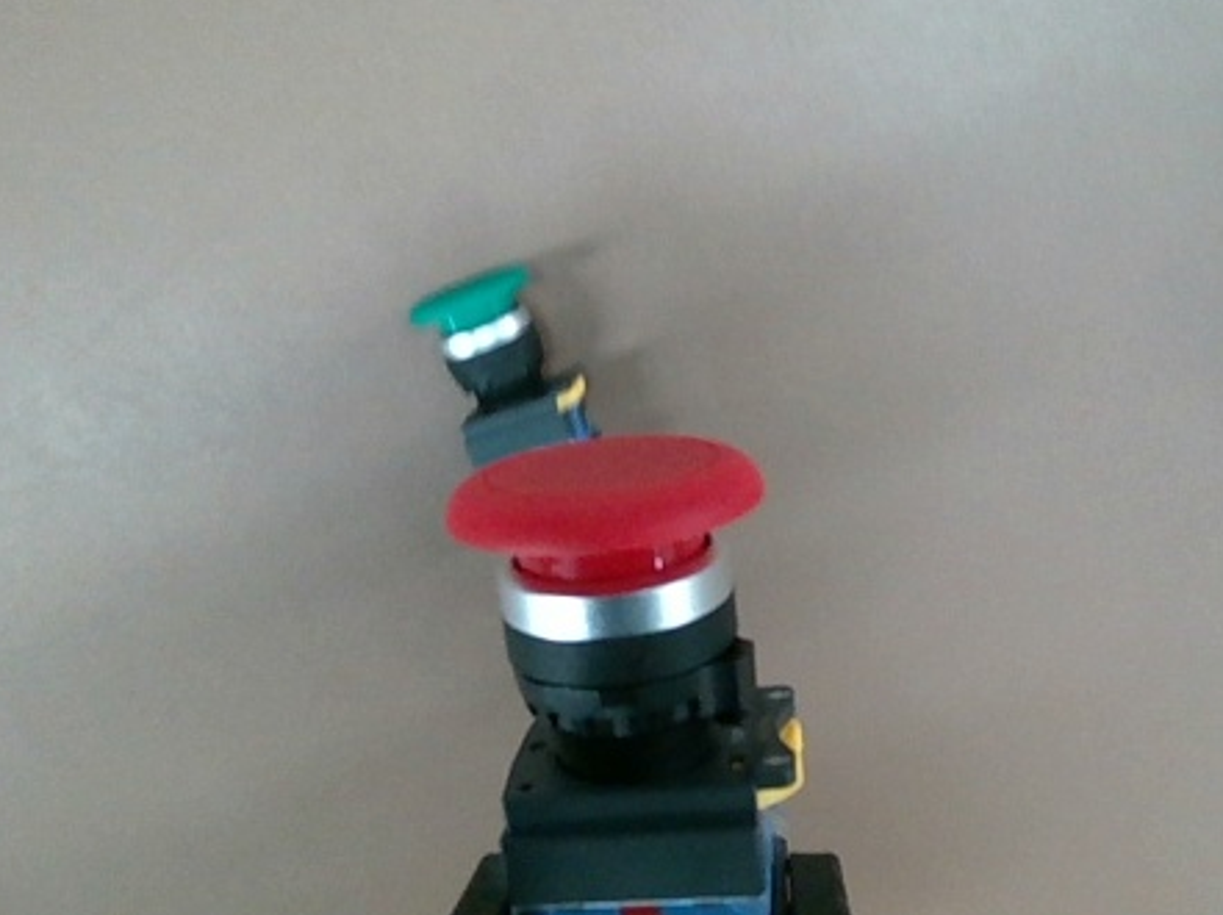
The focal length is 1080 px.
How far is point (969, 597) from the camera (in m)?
0.36
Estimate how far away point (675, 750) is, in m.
0.14
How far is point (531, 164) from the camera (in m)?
0.33
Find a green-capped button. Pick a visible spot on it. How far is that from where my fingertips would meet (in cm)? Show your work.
Where the fingertips would meet: at (656, 908), depth ≈ 16.4 cm
Green-capped button: at (483, 298), depth ≈ 31.5 cm
Ahead = object depth - fingertip depth = 31.5 - 16.4 = 15.1 cm
Right of the fingertips ≈ -6.1 cm
Down from the fingertips ≈ -12.4 cm
Distance = sqrt(ahead^2 + right^2 + down^2) = sqrt(15.1^2 + (-6.1)^2 + (-12.4)^2) = 20.5 cm
